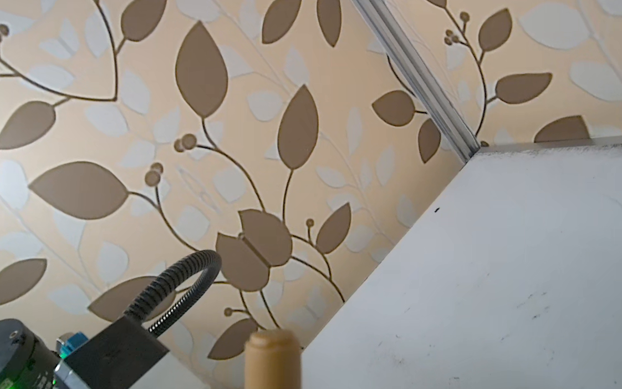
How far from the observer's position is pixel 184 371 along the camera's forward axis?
12.6 cm

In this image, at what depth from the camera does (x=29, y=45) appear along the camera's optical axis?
577 mm

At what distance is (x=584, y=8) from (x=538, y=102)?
170mm

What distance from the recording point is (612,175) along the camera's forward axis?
0.532 m

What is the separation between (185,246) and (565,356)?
0.571 metres

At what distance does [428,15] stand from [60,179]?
0.704 m

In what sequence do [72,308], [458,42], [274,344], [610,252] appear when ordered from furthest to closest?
[458,42] → [72,308] → [610,252] → [274,344]

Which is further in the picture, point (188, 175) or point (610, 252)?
point (188, 175)

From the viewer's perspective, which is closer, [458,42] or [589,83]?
[589,83]

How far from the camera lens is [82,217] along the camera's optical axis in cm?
61.7

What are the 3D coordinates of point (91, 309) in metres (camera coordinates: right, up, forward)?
(-0.402, -0.196, 0.630)

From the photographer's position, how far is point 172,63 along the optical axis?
658mm

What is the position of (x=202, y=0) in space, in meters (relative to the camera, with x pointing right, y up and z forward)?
(-0.201, 0.328, 0.672)

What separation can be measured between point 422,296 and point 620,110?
0.363 meters

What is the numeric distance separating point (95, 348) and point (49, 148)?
61.3 centimetres

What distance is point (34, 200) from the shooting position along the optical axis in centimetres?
59.0

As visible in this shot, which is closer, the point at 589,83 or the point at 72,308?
the point at 589,83

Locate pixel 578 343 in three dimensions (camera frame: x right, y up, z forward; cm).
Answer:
(26.3, -14.1, 39.6)

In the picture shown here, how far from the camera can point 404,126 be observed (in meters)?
0.830

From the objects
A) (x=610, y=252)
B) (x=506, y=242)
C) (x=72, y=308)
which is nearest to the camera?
(x=610, y=252)

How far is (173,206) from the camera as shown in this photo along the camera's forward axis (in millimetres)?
670

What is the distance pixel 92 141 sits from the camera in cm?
61.8

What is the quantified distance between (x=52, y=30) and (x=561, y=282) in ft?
2.656
